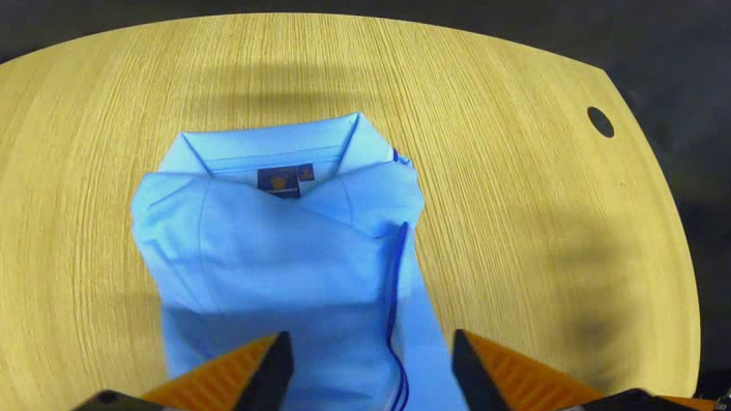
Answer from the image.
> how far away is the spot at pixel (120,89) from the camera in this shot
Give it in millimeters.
Relative to the camera, the spot at pixel (120,89) sits at a depth of 236mm.
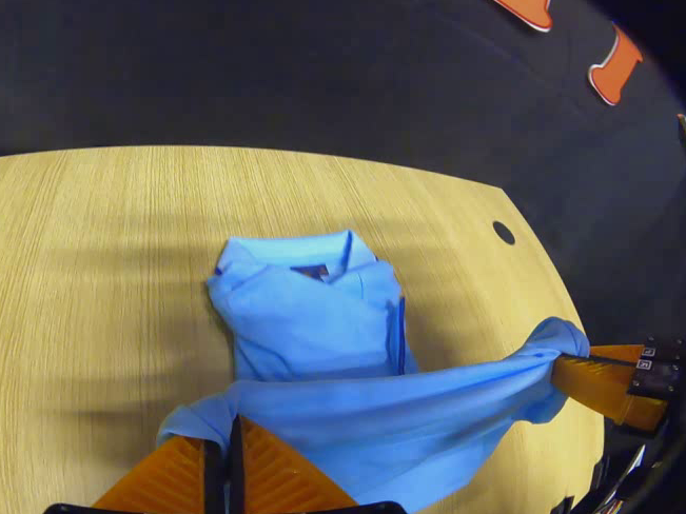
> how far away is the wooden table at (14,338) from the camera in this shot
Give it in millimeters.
Relative to the camera, the wooden table at (14,338) sits at a depth of 177mm.
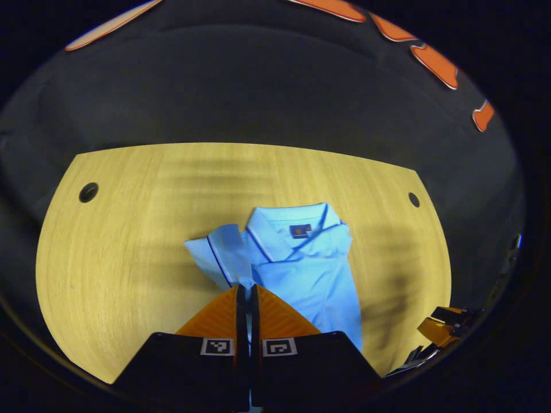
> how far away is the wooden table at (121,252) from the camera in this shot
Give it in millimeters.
Relative to the camera, the wooden table at (121,252) sits at a depth of 224mm.
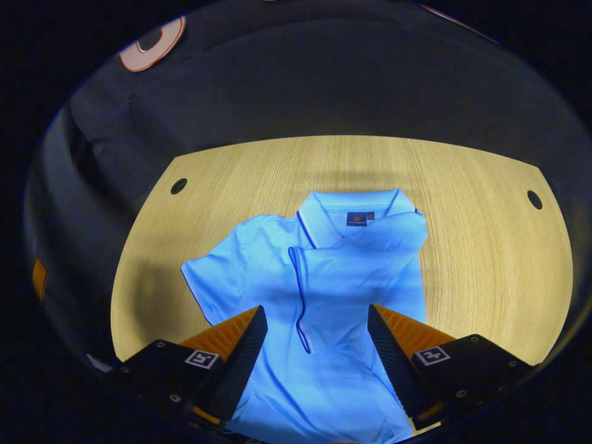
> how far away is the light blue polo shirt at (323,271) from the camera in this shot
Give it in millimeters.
Relative to the camera, the light blue polo shirt at (323,271) sits at a depth of 239mm.
